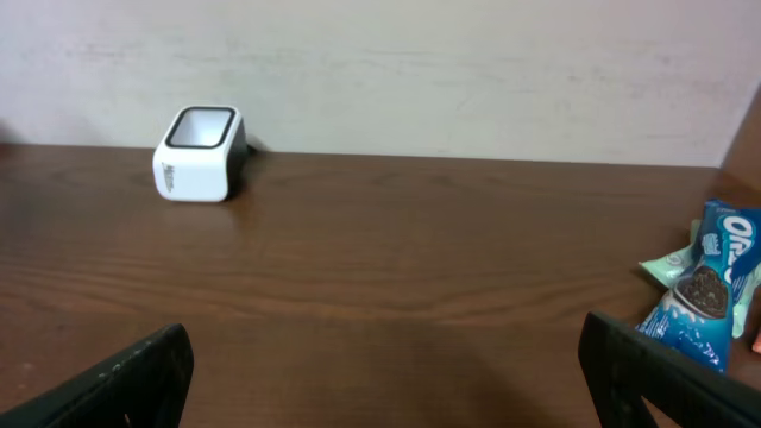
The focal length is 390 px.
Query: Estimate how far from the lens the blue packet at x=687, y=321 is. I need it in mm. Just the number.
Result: 287
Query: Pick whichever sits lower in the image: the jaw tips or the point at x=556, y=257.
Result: the jaw tips
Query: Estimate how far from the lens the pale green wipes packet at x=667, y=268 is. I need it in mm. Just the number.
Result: 346
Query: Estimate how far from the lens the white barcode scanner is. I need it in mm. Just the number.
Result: 452
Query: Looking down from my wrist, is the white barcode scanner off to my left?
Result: yes
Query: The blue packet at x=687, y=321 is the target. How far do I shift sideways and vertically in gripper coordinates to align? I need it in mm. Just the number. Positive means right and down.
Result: [232, 122]
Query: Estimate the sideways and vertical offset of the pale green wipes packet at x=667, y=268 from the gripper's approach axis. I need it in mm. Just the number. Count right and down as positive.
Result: [262, 118]
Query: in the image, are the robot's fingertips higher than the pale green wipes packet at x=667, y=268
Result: no
